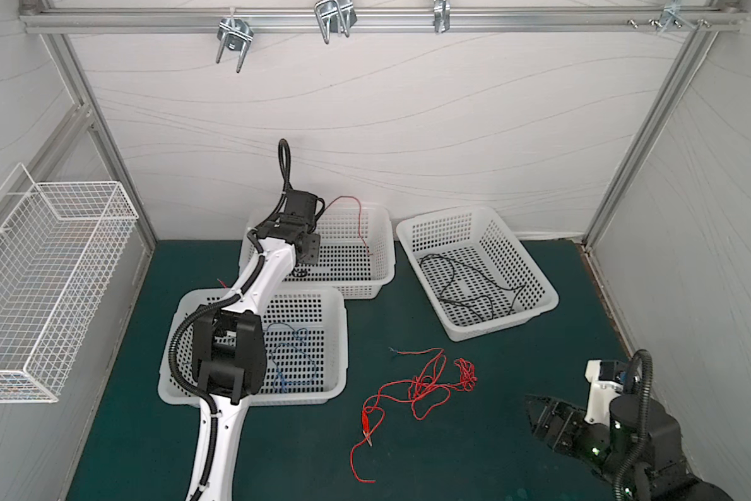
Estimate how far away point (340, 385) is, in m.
0.860
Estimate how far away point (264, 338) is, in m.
0.656
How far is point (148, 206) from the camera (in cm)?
118.2
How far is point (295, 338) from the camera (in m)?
1.036
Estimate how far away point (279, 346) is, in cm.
95.7
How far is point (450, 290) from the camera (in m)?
1.138
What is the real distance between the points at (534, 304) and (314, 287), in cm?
50.1
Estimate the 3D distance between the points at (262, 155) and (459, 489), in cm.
81.7
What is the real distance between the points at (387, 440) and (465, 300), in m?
0.390
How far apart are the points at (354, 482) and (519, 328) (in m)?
0.496
